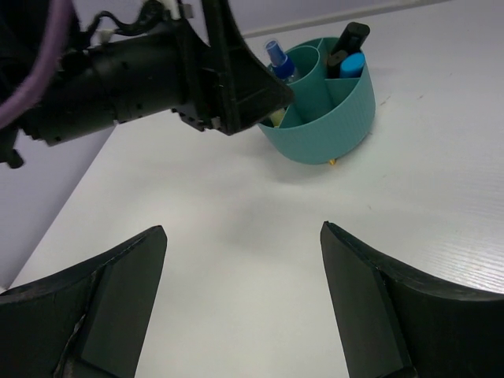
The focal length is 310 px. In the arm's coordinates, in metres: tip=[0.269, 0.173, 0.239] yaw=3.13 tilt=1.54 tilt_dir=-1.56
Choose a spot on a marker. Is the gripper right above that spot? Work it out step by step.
Marker: at (352, 66)
Where the gripper would land: (357, 330)
Offset right in the picture ≈ 0.072 m
Offset up in the picture ≈ 0.219 m
Picture right, in the arm's axes = (cos(yaw), sin(yaw)) = (cos(3.13), sin(3.13)) = (-1.000, 0.012)
Picture up, in the arm's axes = (-sin(yaw), cos(yaw)) = (-0.012, -1.000)
Move = offset right * picture right + offset up * picture up = 0.072 * (-1.000, 0.012) + 0.219 * (-0.012, -1.000) = (-0.075, -0.218) m
Target = tip + move = (0.269, 0.173) + (-0.075, -0.218) = (0.194, -0.045) m
Length of the move = sqrt((-0.075)^2 + (-0.218)^2) = 0.231 m
Lined up (within 0.02 m)? 0.231 >= 0.02, so no
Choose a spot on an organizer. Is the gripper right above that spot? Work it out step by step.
Organizer: at (327, 120)
Where the gripper would land: (357, 330)
Offset right in the picture ≈ 0.032 m (measured in the arm's xy plane; from this camera angle, the point appears left of the landing spot)
Offset up in the picture ≈ 0.187 m
Picture right, in the arm's axes = (cos(yaw), sin(yaw)) = (cos(3.13), sin(3.13)) = (-1.000, 0.012)
Picture up, in the arm's axes = (-sin(yaw), cos(yaw)) = (-0.012, -1.000)
Move = offset right * picture right + offset up * picture up = 0.032 * (-1.000, 0.012) + 0.187 * (-0.012, -1.000) = (-0.034, -0.187) m
Target = tip + move = (0.269, 0.173) + (-0.034, -0.187) = (0.235, -0.014) m
Length of the move = sqrt((-0.034)^2 + (-0.187)^2) = 0.190 m
Lined up (within 0.02 m)? 0.190 >= 0.02, so no
